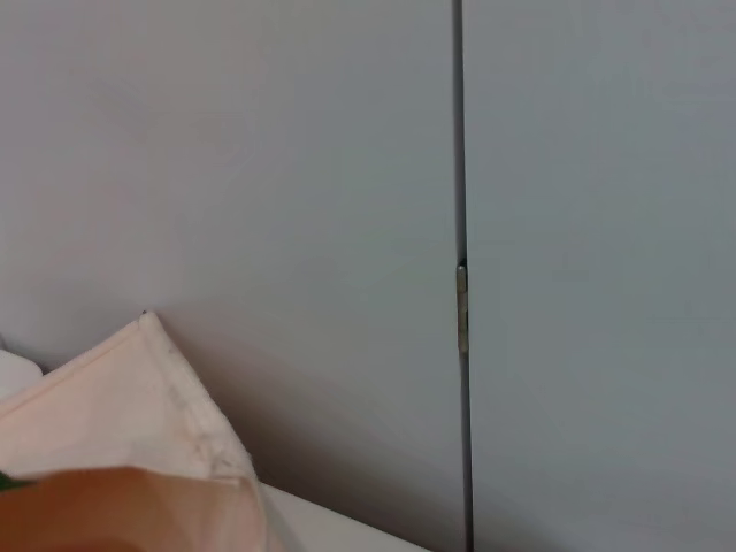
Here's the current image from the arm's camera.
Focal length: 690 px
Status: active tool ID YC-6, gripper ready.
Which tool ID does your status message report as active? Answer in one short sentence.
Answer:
The active tool ID is YC-6.
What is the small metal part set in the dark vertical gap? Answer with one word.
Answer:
Hinge
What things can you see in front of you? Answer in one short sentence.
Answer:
I can see grey panels with a metal hinge in the gap between them, a pale pink fabric item and part of a white surface.
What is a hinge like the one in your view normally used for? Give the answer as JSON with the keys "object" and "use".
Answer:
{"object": "hinge", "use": "joining two panels so that one can swing or fold"}
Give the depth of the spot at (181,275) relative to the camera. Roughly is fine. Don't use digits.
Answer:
Thirty-nine centimetres
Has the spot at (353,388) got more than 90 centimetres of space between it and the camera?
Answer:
No
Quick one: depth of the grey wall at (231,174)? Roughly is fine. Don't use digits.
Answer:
Thirty-three centimetres
